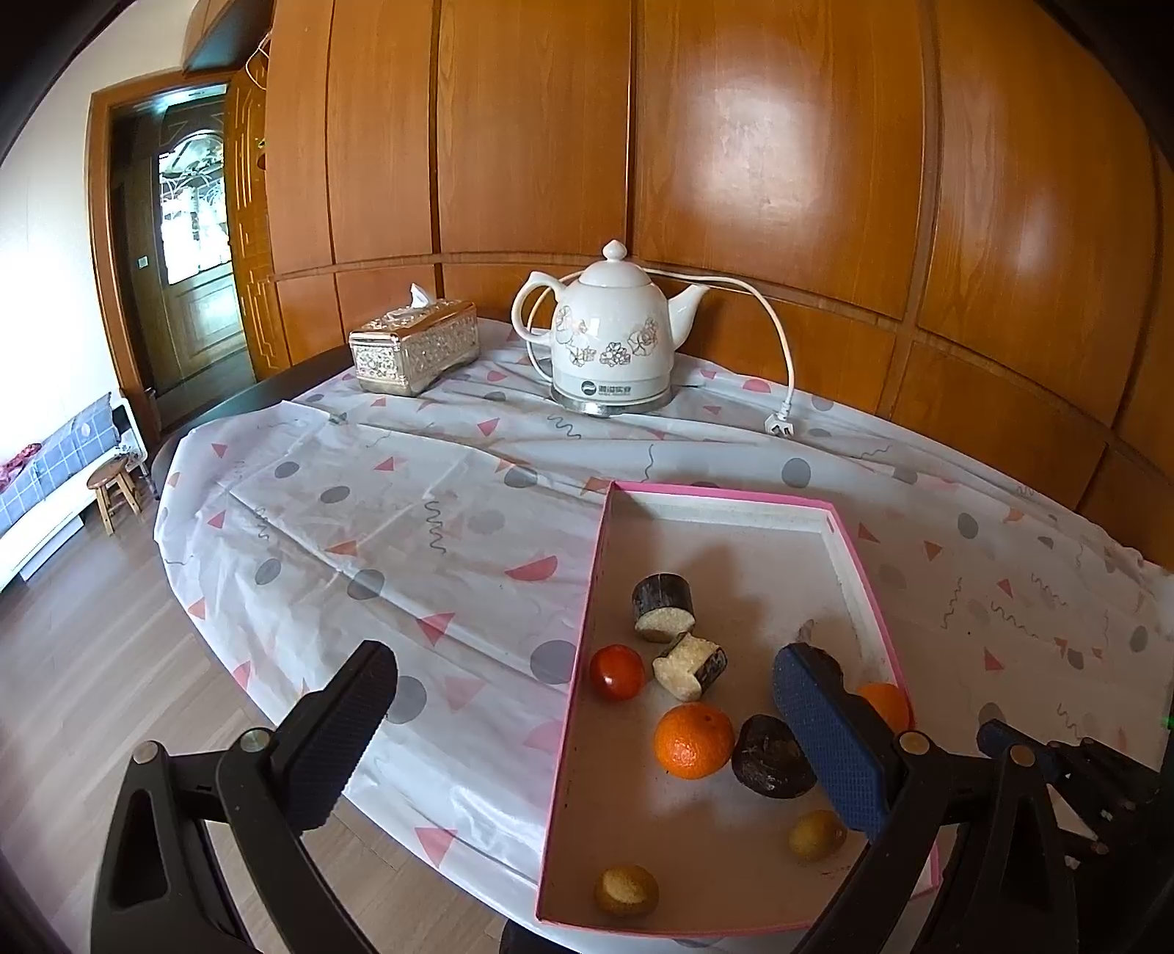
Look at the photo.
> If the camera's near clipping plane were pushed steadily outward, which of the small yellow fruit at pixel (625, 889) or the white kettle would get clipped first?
The small yellow fruit
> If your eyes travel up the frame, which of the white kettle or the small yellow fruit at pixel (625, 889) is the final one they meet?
The white kettle
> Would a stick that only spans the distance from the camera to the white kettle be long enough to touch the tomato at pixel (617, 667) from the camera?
Yes
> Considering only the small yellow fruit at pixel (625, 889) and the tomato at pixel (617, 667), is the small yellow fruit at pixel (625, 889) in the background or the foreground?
The foreground
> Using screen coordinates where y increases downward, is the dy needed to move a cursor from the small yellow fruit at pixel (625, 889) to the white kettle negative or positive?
Negative
